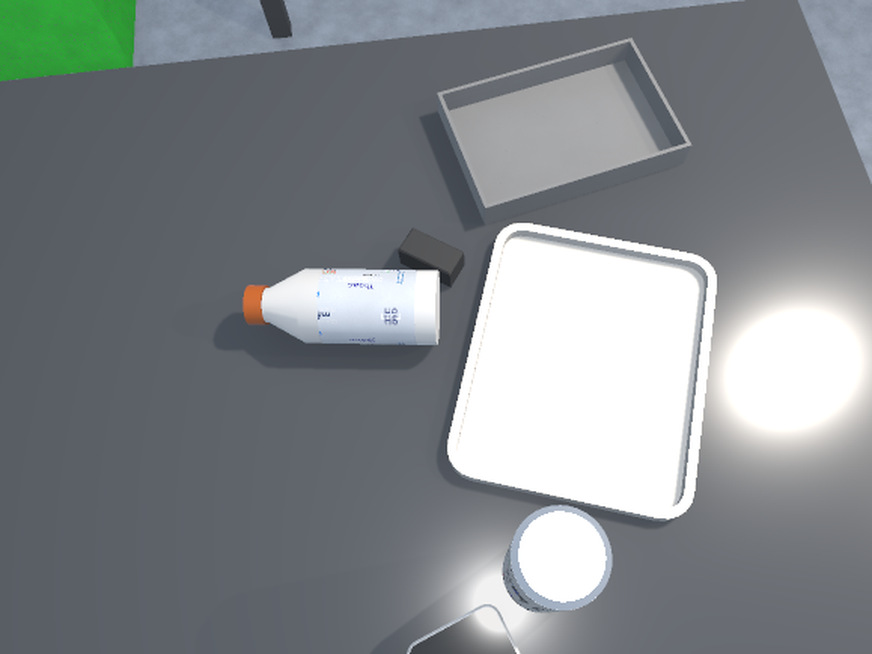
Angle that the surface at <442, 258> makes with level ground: 1°
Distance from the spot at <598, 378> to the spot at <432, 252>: 0.16 m
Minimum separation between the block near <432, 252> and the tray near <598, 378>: 0.02 m
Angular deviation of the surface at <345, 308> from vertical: 62°
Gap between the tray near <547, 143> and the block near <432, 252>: 0.04 m
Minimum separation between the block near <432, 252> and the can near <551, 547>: 0.20 m
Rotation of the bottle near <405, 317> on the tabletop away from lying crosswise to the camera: 2°
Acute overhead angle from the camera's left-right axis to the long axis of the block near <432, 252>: 29°
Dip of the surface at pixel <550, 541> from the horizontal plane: 0°
